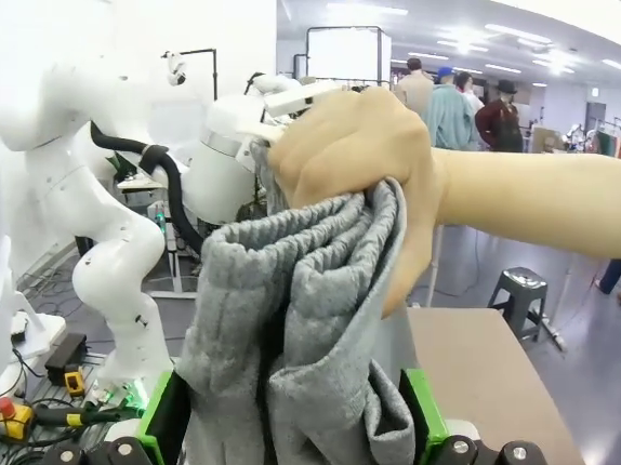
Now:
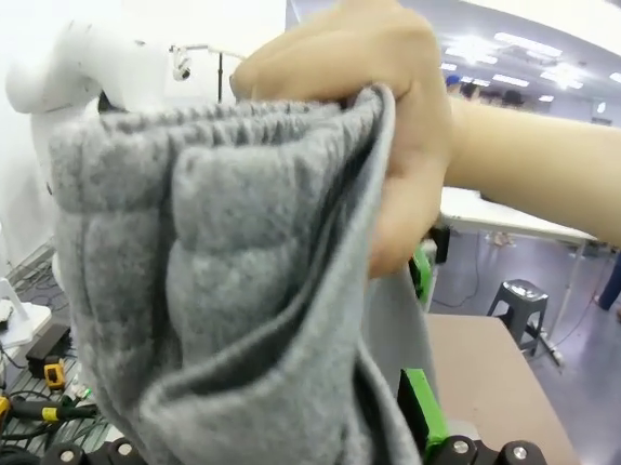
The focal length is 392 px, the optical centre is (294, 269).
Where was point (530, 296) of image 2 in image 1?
[530, 284]
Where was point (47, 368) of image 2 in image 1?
[67, 376]
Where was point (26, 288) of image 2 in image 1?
[33, 296]
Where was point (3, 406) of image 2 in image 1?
[27, 414]
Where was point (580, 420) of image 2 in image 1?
[583, 403]
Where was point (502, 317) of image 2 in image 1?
[503, 305]
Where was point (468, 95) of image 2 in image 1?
[461, 86]
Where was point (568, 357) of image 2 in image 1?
[570, 342]
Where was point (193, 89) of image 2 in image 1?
[188, 93]
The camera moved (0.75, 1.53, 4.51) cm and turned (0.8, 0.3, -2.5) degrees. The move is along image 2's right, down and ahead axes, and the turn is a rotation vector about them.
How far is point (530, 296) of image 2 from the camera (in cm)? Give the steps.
Match in image 1: (530, 284)
Lens distortion: too large to triangulate
Depth by eye ≈ 195.5 cm
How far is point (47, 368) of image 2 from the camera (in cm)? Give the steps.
Match in image 1: (67, 376)
Lens distortion: too large to triangulate
Depth by eye ≈ 73.8 cm
